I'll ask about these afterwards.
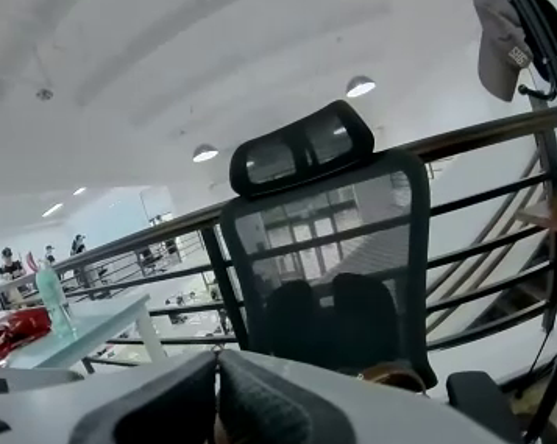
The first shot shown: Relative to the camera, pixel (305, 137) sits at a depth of 1.9 ft.
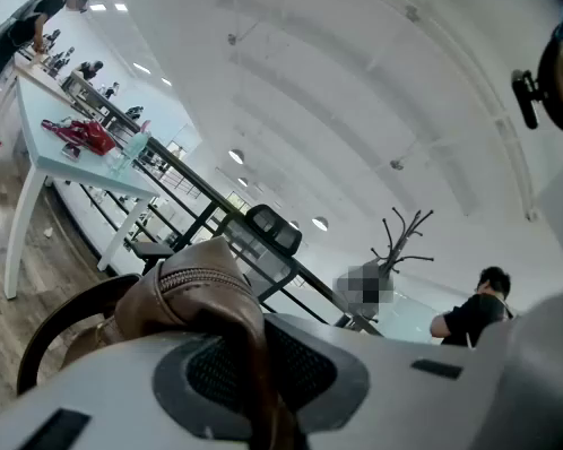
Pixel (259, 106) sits 12.0 ft from the camera.
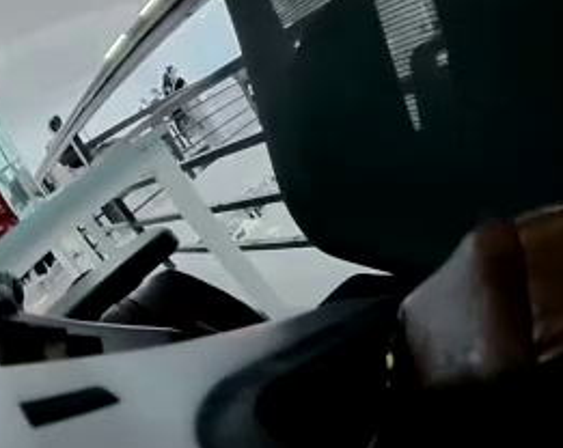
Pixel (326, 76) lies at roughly 0.9 ft from the camera.
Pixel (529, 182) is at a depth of 0.6 ft.
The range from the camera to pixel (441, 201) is 0.8 ft.
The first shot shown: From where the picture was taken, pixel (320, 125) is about 1.8 ft away.
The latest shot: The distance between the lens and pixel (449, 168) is 0.7 ft.
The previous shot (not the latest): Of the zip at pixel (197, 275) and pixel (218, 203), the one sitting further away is pixel (218, 203).
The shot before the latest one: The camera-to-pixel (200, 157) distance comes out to 16.7 ft.
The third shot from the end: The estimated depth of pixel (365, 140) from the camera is 1.6 ft.
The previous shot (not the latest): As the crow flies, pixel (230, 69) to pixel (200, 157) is 9.8 ft.
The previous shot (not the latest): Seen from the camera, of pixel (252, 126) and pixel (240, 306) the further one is pixel (252, 126).
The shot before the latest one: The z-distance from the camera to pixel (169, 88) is 11.4 ft.
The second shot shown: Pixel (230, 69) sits 9.6 ft from the camera.
